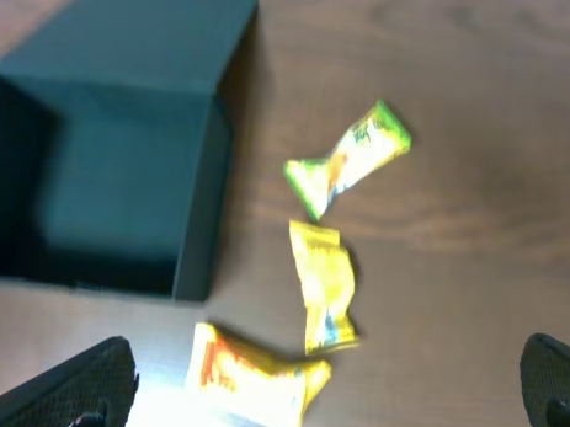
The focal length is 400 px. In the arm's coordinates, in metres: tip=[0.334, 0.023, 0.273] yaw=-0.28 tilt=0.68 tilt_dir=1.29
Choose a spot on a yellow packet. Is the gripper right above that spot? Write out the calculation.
Yellow packet: at (323, 263)
Spot straight below the gripper: (323, 336)
Error right in the image ≈ 0.000 m
Error up in the image ≈ 0.061 m
Image right, in the arm's axes = (cos(yaw), sin(yaw)) = (cos(-0.28), sin(-0.28)) = (0.961, -0.276)
Image up, in the arm's axes = (-sin(yaw), cos(yaw)) = (0.276, 0.961)
Move = error right * image right + error up * image up = 0.000 * (0.961, -0.276) + 0.061 * (0.276, 0.961) = (0.017, 0.059) m
Target = tip + move = (0.334, 0.023) + (0.017, 0.059) = (0.351, 0.082) m
Distance to move = sqrt(0.017^2 + 0.059^2) = 0.061 m
Lined up (within 0.02 m)? 0.061 >= 0.02, so no
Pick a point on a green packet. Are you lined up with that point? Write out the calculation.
Green packet: at (376, 140)
Spot straight below the gripper: (323, 336)
Error right in the image ≈ 0.050 m
Error up in the image ≈ 0.178 m
Image right, in the arm's axes = (cos(yaw), sin(yaw)) = (cos(-0.28), sin(-0.28)) = (0.961, -0.276)
Image up, in the arm's axes = (-sin(yaw), cos(yaw)) = (0.276, 0.961)
Move = error right * image right + error up * image up = 0.050 * (0.961, -0.276) + 0.178 * (0.276, 0.961) = (0.097, 0.157) m
Target = tip + move = (0.334, 0.023) + (0.097, 0.157) = (0.431, 0.180) m
Distance to move = sqrt(0.097^2 + 0.157^2) = 0.185 m
Lined up (within 0.02 m)? 0.185 >= 0.02, so no
